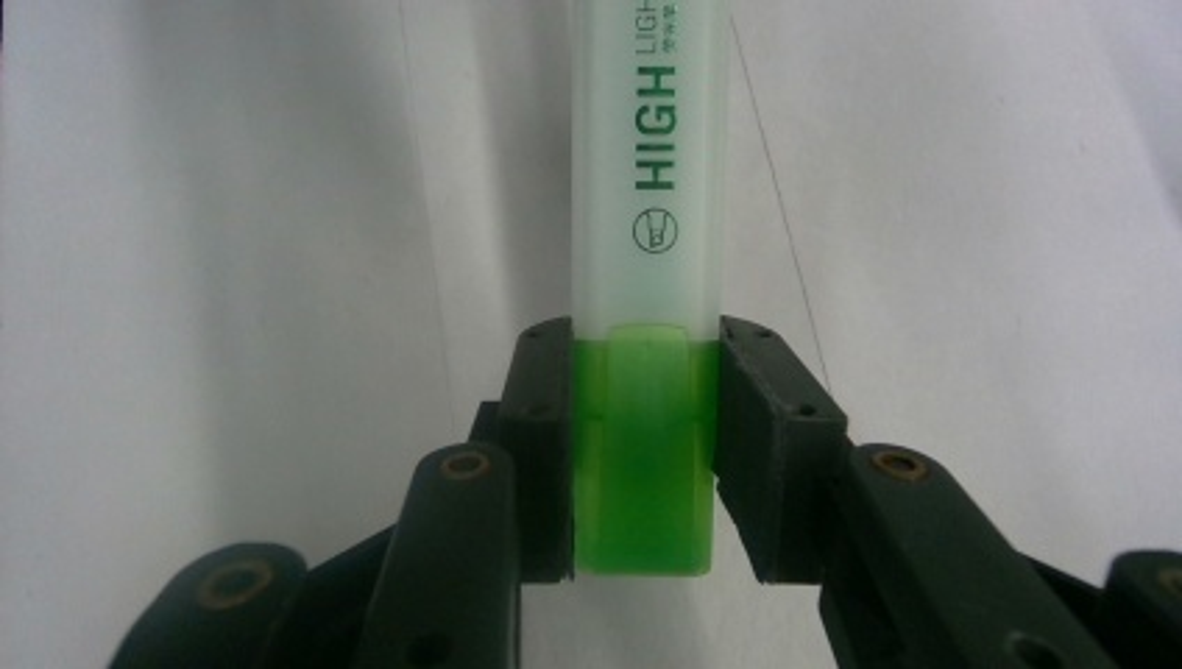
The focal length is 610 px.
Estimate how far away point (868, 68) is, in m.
0.169
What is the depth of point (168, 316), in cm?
14.9
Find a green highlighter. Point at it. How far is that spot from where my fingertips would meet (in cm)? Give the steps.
Where the fingertips would meet: pixel (638, 369), depth ≈ 11.2 cm
Green highlighter: pixel (650, 43), depth ≈ 7.8 cm
Forward = object depth − fingertip depth = 7.8 − 11.2 = -3.4 cm
Right of the fingertips ≈ -0.1 cm
Down from the fingertips ≈ -4.4 cm
Total distance = √(forward² + right² + down²) = √((-3.4)² + (-0.1)² + (-4.4)²) = 5.6 cm
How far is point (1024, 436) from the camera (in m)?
0.148
